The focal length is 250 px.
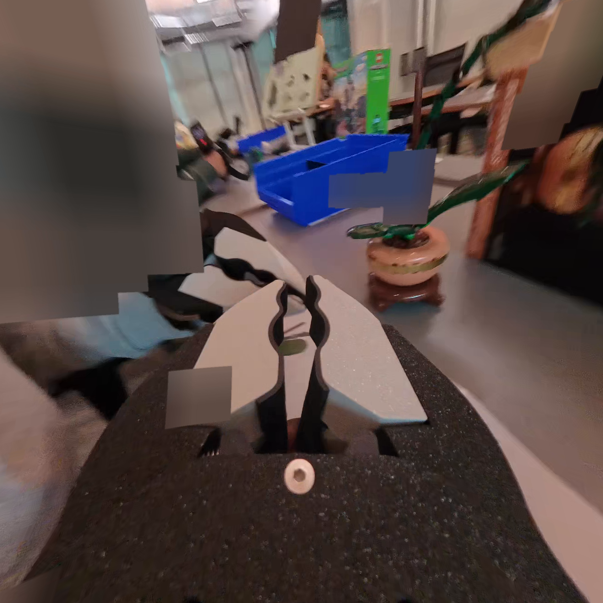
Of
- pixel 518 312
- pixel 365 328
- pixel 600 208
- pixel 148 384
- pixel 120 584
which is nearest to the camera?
pixel 120 584

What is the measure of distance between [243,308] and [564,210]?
306mm

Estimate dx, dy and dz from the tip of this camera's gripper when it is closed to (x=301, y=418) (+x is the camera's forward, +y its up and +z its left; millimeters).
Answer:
(68, -108, -1)

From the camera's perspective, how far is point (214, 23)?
426.9 cm

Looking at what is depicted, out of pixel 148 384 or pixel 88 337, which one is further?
pixel 88 337

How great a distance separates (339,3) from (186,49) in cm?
280.1

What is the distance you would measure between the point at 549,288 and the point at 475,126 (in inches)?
83.20

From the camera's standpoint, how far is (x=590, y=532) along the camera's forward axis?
13.6cm

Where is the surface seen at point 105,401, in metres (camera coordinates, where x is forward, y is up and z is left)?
(0.400, -0.157, 0.309)

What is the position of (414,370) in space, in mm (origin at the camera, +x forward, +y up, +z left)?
(76, -21, -34)

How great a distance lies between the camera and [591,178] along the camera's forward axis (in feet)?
0.679

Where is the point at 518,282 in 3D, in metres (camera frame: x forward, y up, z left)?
(0.286, 0.022, -0.245)

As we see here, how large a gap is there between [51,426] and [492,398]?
34.5 cm

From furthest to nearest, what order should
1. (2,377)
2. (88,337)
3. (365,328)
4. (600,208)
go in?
(88,337) > (600,208) > (2,377) > (365,328)

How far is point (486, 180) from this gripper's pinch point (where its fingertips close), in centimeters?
17.2

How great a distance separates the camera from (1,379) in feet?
0.594

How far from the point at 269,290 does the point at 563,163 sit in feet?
0.941

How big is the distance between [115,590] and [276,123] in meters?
1.392

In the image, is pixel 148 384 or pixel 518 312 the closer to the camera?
pixel 148 384

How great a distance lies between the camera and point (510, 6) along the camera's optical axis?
3.239 metres

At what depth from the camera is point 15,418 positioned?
173mm

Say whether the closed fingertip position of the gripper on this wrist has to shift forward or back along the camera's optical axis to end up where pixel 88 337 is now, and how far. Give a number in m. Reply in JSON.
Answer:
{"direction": "forward", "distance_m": 0.148}

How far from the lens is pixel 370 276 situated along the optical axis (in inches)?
12.32

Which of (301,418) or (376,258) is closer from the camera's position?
(301,418)

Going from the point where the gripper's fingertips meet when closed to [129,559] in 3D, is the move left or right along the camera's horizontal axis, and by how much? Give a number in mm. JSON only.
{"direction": "left", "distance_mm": 26}

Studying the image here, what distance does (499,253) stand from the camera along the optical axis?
11.92 inches

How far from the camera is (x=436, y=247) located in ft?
0.809
